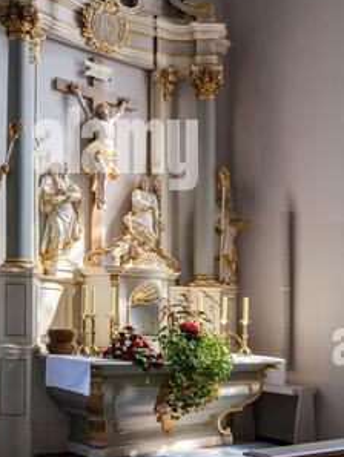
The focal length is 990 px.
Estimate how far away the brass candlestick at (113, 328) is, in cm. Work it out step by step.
Edge pixels: (112, 313), (111, 341)
True span: about 26.0 cm
Apparent span = sqrt((112 - 111)^2 + (341 - 313)^2) = 28 px
Depth = focal length * true span / apparent span = 990 * 26.0 / 28 = 919.3 cm
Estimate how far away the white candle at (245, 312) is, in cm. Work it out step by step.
Edge pixels: (245, 296), (245, 325)
True span: about 27.6 cm
Apparent span = 325 - 296 = 29 px
Depth = focal length * true span / apparent span = 990 * 27.6 / 29 = 942.2 cm
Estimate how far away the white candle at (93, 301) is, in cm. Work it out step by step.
Edge pixels: (92, 287), (92, 315)
True span: about 26.9 cm
Apparent span = 315 - 287 = 28 px
Depth = focal length * true span / apparent span = 990 * 26.9 / 28 = 951.1 cm
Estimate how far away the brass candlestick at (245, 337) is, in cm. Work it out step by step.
Edge pixels: (247, 322), (244, 355)
True span: about 33.1 cm
Apparent span = sqrt((247 - 244)^2 + (355 - 322)^2) = 33 px
Depth = focal length * true span / apparent span = 990 * 33.1 / 33 = 993.0 cm
